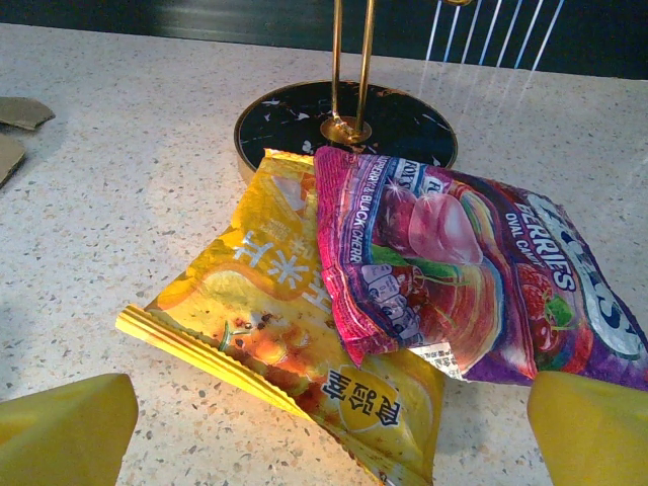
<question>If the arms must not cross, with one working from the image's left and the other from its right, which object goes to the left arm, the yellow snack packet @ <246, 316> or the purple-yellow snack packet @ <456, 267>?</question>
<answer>The yellow snack packet</answer>
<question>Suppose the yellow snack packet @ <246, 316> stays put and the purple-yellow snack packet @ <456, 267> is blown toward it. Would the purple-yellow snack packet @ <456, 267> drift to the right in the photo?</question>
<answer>No</answer>
